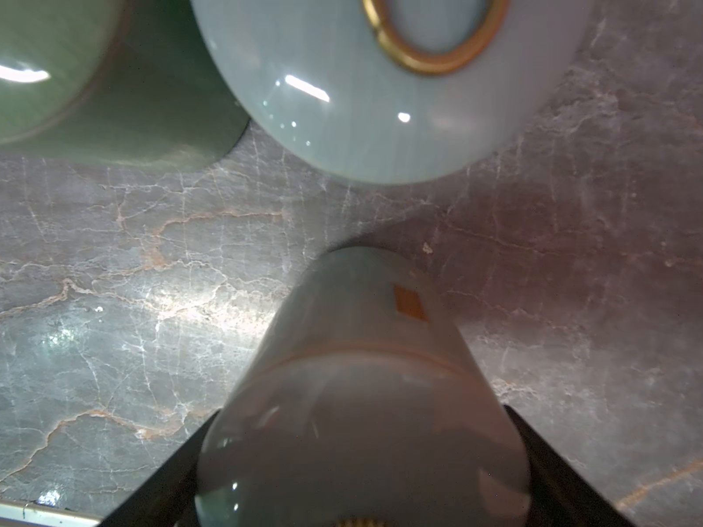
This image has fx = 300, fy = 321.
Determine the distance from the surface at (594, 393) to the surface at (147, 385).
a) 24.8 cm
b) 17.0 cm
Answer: a) 24.8 cm
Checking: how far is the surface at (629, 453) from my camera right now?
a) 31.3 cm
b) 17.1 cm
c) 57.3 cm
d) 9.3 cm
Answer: b) 17.1 cm
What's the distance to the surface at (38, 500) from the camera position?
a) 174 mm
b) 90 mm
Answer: a) 174 mm
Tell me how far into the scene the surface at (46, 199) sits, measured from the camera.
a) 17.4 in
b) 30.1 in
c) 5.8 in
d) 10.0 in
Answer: c) 5.8 in
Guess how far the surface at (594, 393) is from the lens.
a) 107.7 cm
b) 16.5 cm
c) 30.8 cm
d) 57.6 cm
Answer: b) 16.5 cm
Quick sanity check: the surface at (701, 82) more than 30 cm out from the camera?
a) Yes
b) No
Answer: b) No
